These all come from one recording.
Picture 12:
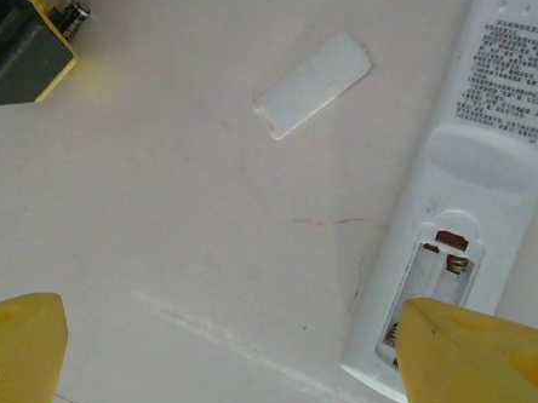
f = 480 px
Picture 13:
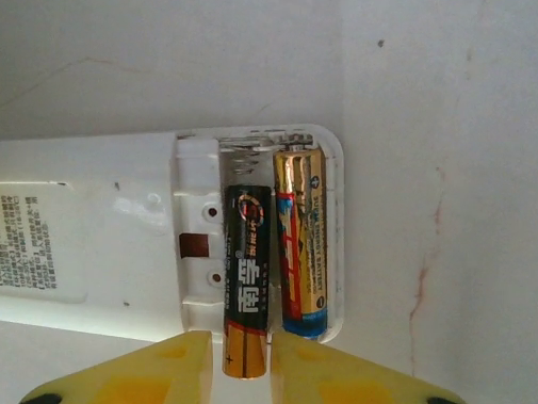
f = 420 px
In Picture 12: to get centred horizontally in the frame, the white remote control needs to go left.
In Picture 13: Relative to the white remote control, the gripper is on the right.
